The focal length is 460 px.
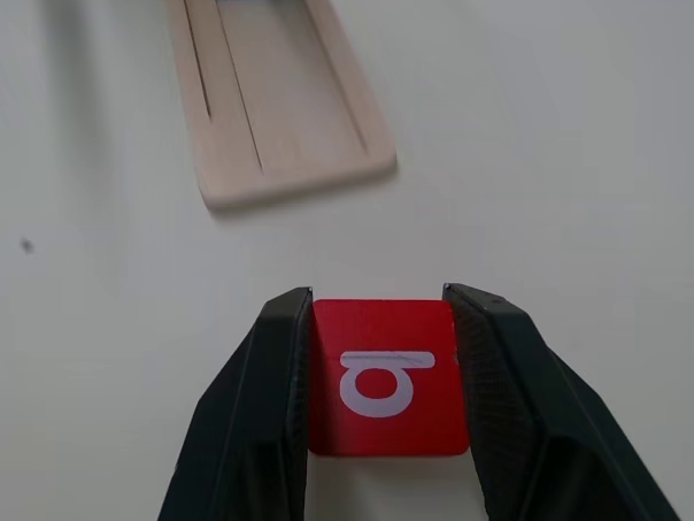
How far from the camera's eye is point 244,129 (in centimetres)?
14.1

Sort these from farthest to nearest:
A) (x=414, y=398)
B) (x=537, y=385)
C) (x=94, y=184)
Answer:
(x=94, y=184), (x=414, y=398), (x=537, y=385)

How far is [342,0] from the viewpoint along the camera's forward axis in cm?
17.3

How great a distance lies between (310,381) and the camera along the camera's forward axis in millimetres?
89

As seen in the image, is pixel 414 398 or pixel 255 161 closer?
pixel 414 398

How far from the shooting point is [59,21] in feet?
0.524

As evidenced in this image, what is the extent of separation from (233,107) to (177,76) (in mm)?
25

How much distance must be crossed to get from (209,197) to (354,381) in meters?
0.072

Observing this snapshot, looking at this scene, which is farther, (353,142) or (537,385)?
(353,142)

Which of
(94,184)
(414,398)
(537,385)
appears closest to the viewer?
(537,385)

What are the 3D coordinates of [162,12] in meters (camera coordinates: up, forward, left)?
(0.091, 0.162, 0.068)

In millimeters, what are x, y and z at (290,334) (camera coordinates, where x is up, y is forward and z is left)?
(-13, 78, 10)

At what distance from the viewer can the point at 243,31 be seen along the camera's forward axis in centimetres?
15.9

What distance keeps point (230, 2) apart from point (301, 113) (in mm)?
58

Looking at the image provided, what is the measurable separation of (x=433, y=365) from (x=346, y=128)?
8.6cm

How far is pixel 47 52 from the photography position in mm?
153

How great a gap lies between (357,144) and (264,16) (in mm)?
65

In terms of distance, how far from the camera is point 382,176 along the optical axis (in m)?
0.142

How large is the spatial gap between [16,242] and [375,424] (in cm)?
11.1

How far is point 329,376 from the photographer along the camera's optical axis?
0.089m

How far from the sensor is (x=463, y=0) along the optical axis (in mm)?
180

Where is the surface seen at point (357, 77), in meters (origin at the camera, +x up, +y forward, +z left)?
(0.064, 0.157, -0.004)

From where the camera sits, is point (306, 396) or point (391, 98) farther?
point (391, 98)
